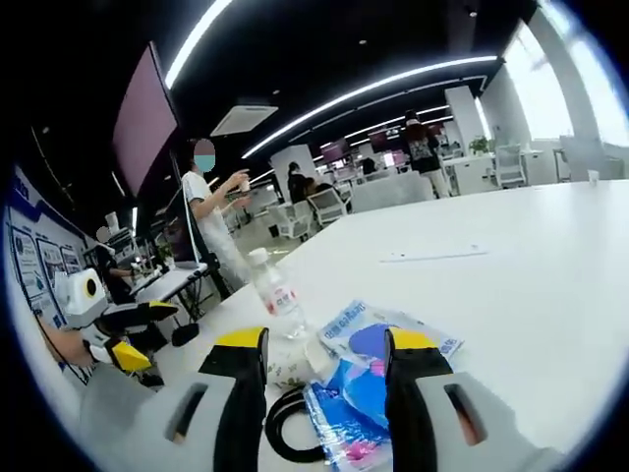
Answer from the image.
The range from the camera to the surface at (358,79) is 10 feet.
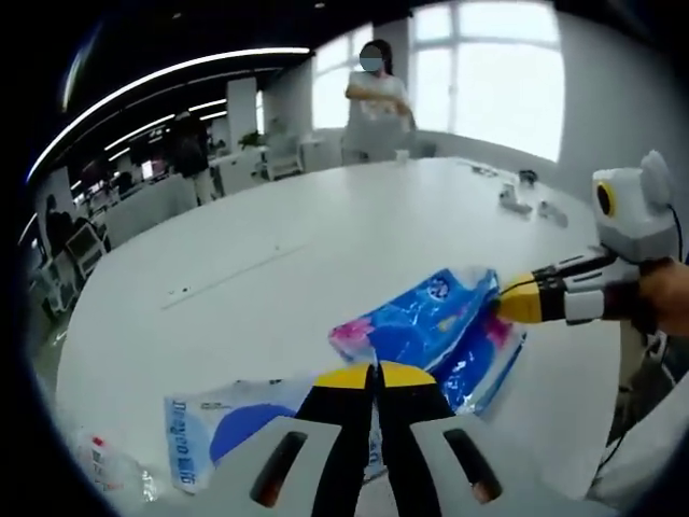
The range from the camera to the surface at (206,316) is 1 foot.
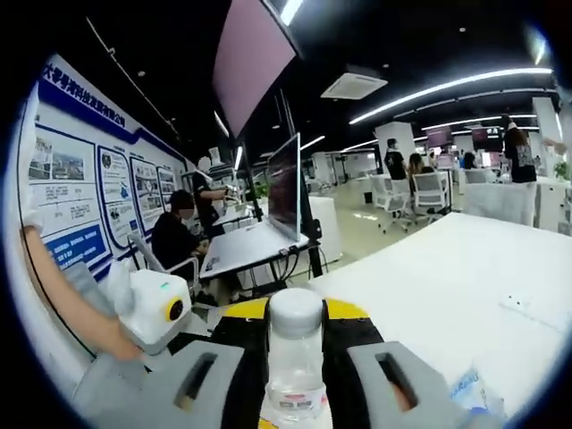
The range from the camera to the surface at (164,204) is 9 feet.
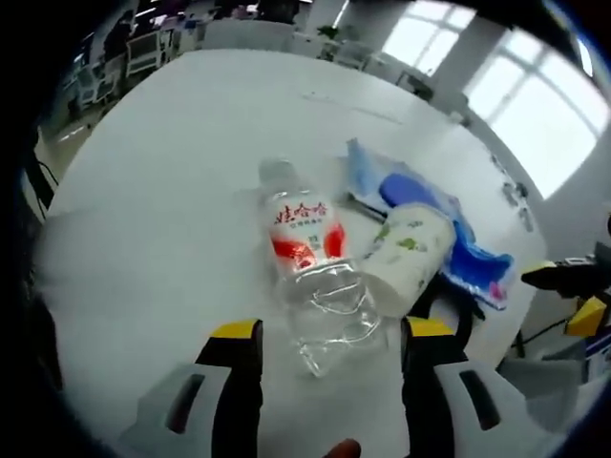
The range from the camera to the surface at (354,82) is 2 feet.
